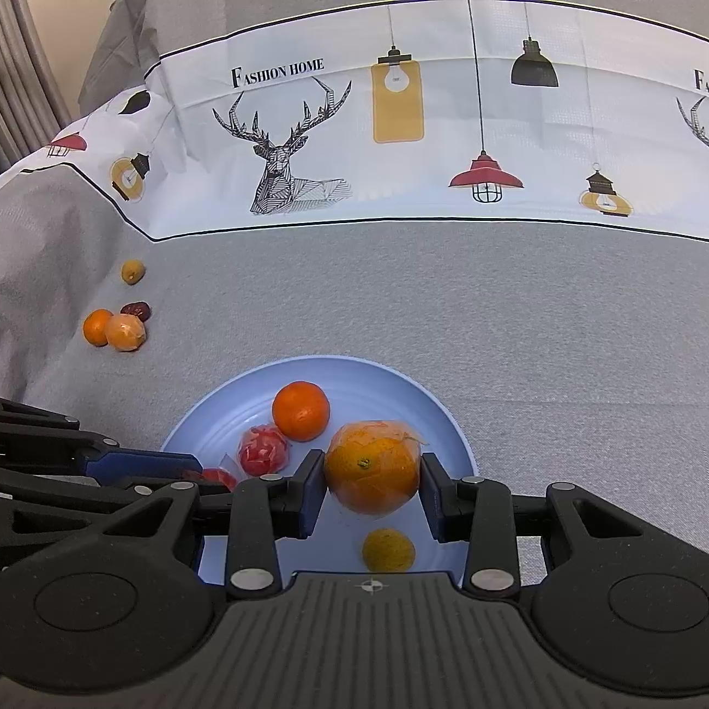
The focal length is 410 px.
> Taking image rows numbered from the bottom, is the row of the large orange at pixel (299, 409) minus the row of the small yellow fruit at pixel (387, 550) positive or negative?
Positive.
> Is the list [the small yellow fruit at pixel (387, 550), the red fruit at pixel (263, 451)] already sorted by image x from largest to smallest, with x growing rightward?
Yes.
> If the image is rotated 180 degrees, which side of the small yellow fruit at pixel (387, 550) does the red fruit at pixel (263, 451) end up on: right or left?
Right.
